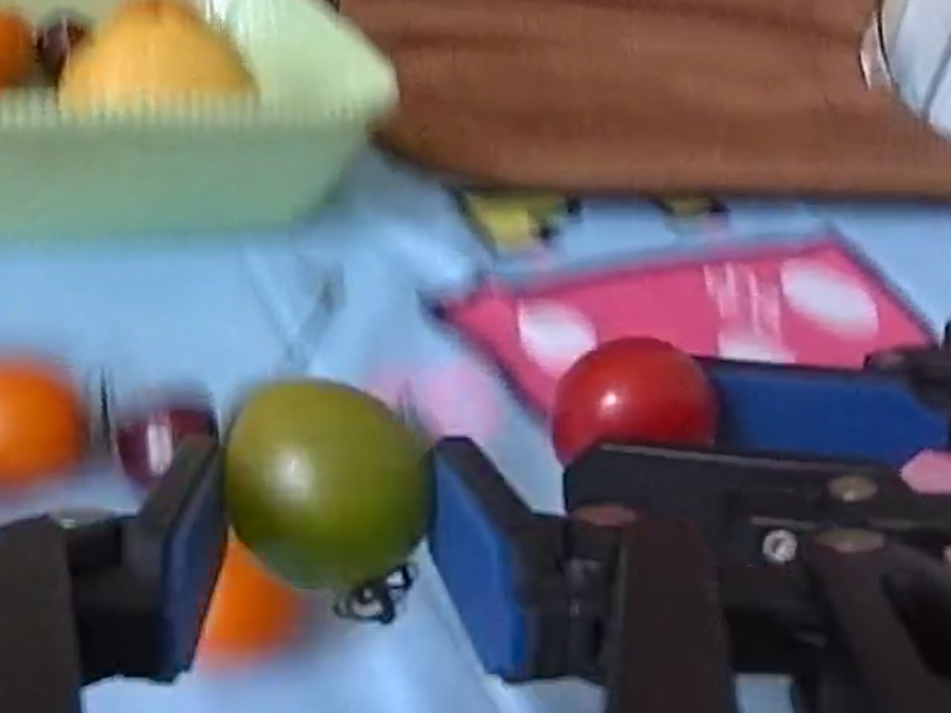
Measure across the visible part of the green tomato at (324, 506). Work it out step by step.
Actual span ≈ 2.9 cm
Endpoints: (319, 592), (333, 380)
Span in pixels = √((333 − 319)² + (592 − 380)²) = 212 px
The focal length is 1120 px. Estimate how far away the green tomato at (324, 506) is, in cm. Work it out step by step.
Distance = focal length × actual span / span in pixels = 1120 × 2.9 / 212 = 15.3 cm
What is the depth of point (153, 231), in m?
0.338
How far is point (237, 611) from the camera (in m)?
0.204
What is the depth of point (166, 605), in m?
0.106
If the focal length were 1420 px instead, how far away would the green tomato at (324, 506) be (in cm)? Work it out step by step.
Distance = focal length × actual span / span in pixels = 1420 × 2.9 / 212 = 19.4 cm
